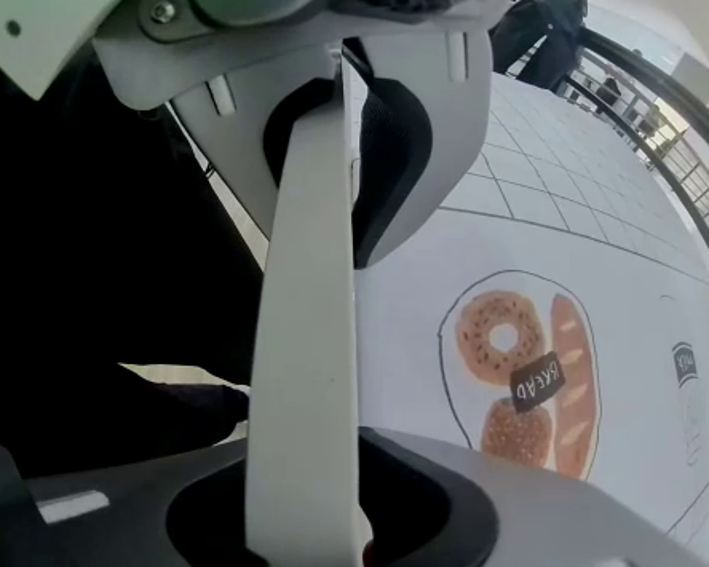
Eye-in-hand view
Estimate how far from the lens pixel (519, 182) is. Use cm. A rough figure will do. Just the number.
21
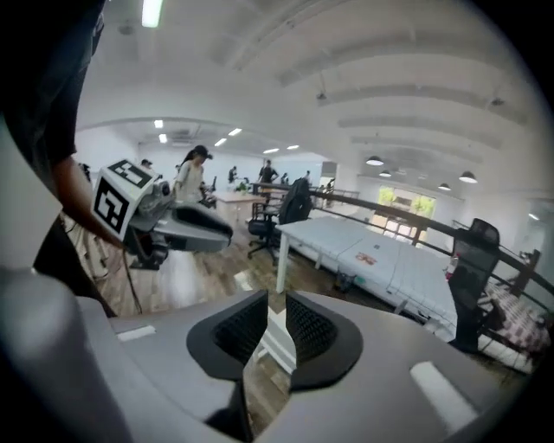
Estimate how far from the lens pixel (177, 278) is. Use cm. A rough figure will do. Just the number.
122
